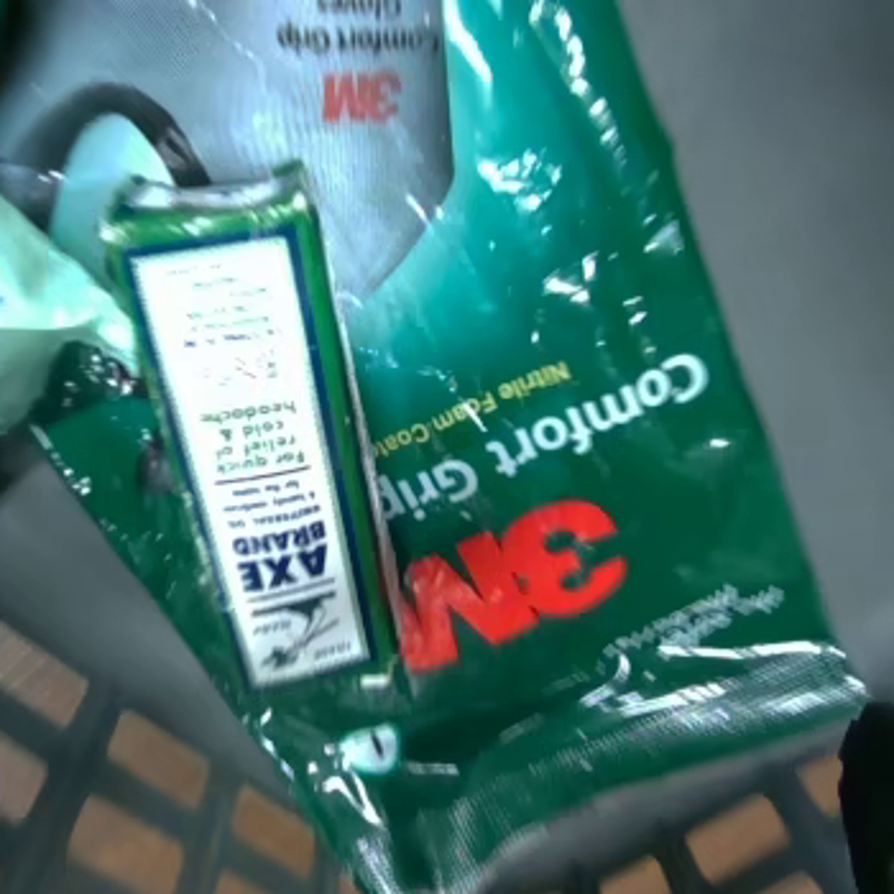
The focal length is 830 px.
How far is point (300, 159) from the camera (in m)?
0.143
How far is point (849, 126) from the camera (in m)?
0.156
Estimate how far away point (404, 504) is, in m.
0.172
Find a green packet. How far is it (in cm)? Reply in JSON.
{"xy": [565, 647], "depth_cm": 19.0}
